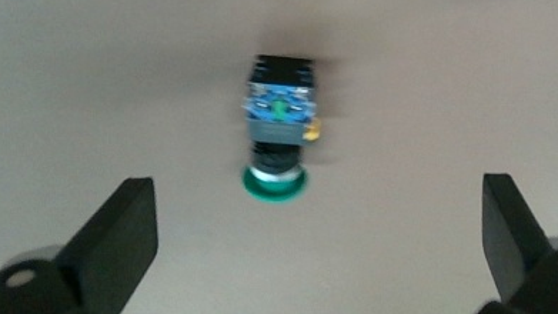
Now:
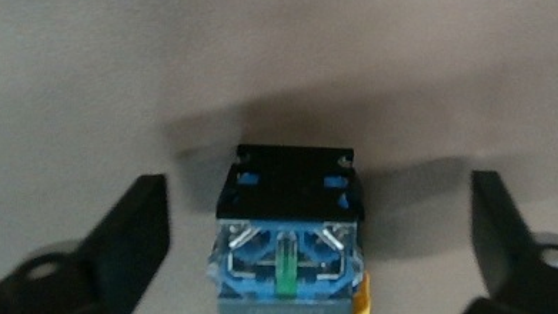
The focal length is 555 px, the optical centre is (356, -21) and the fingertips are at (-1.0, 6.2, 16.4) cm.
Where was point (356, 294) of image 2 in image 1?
[312, 123]
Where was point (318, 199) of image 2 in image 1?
[294, 78]
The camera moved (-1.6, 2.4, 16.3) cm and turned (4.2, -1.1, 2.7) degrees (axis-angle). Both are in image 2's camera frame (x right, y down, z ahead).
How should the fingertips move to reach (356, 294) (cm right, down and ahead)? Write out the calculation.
In image 1: (312, 123)
Lens distortion: small
With the camera's turn undone = (312, 123) rotated by (-4.2, 1.1, -2.7) degrees = (330, 169)
Disparity in y = 169 − 294 = -125 px
Pixels from centre = 169 − (-21) = 190 px
Depth = (focal length × move down − pixels from centre × move ahead) / disparity = (555 × 2.4 − 190 × 16.3) / (-125) = (1332 − 3097) / (-125) = -1765 / (-125) = 14.1 cm
Right of the camera = (x − centre x) × depth / focal length = (356 − 356) × 14.1 / 555 = 0.0 cm
Down from the camera = (y − centre y) × depth / focal length = (294 − (-21)) × 14.1 / 555 = 8.0 cm
Offset = (right, down, depth) − fingertips = (0.0, 8.0, 14.1) − (-1.0, 6.2, 16.4) = (1.0, 1.8, -2.3) cm
Would the fingertips close on that exact spot? maybe
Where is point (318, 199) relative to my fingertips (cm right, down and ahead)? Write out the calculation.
In image 1: (294, 78)
Lens distortion: small
With the camera's turn undone = (294, 78) rotated by (-4.2, 1.1, -2.7) degrees = (310, 123)
Disparity in y = 123 − 199 = -76 px
Pixels from centre = 123 − (-21) = 144 px
Depth = (focal length × move down − pixels from centre × move ahead) / disparity = (555 × 2.4 − 144 × 16.3) / (-76) = (1332 − 2347.2) / (-76) = -1015.2 / (-76) = 13.4 cm
Right of the camera = (x − centre x) × depth / focal length = (318 − 356) × 13.4 / 555 = -0.9 cm
Down from the camera = (y − centre y) × depth / focal length = (199 − (-21)) × 13.4 / 555 = 5.3 cm
Offset = (right, down, depth) − fingertips = (-0.9, 5.3, 13.4) − (-1.0, 6.2, 16.4) = (0.1, -0.9, -3.0) cm
Would the fingertips close on that exact spot? maybe
